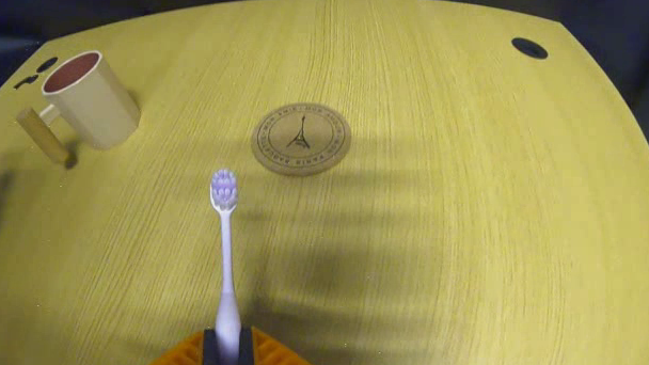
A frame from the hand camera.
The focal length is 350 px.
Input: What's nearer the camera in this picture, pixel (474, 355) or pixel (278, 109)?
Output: pixel (474, 355)
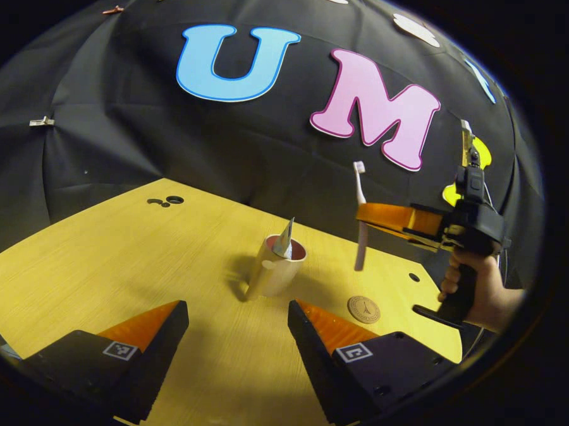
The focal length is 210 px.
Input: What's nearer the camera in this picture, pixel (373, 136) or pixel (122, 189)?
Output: pixel (373, 136)
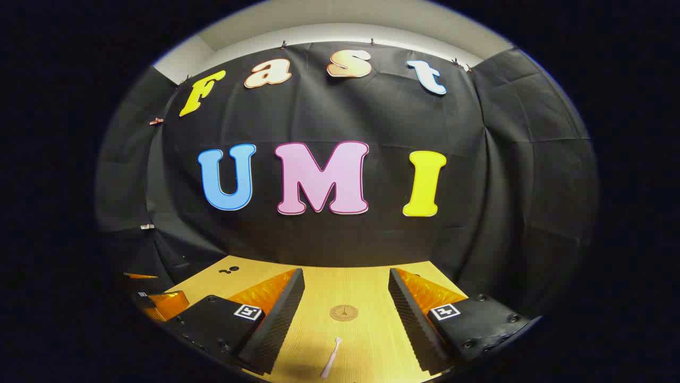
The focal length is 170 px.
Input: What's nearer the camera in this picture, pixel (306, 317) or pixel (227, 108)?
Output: pixel (306, 317)
